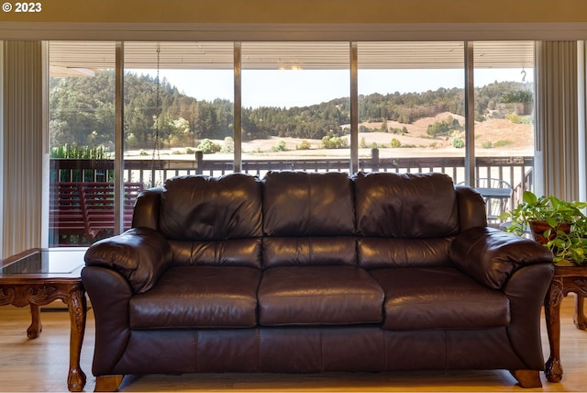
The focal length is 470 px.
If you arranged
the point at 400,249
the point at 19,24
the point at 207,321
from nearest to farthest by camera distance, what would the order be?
the point at 207,321 → the point at 400,249 → the point at 19,24

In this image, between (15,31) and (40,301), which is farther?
(15,31)

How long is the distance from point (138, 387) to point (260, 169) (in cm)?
205

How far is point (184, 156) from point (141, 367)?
2.03 m

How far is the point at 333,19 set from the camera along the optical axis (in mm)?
3844

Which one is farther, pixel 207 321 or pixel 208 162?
pixel 208 162

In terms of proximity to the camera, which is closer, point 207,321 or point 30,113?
point 207,321

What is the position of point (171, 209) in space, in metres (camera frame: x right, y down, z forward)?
(-0.78, 0.09, 3.03)

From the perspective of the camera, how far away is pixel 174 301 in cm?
232

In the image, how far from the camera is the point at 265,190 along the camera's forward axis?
3137mm

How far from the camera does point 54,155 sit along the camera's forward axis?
3912 millimetres

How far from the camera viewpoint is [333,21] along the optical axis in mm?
3842

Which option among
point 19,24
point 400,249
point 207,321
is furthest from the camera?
point 19,24

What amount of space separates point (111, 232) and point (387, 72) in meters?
2.68

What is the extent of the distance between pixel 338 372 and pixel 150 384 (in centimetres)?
100

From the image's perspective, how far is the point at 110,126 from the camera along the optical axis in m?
3.93

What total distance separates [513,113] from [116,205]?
3.40 m

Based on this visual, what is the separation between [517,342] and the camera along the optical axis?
235cm

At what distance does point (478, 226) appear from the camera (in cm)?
301

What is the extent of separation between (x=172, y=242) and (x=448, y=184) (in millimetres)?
1838

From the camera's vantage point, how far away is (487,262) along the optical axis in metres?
2.45

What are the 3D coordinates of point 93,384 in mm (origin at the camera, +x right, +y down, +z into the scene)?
(-1042, 975, 2461)

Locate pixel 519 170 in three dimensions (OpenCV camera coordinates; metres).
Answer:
(1.91, -0.22, 3.99)
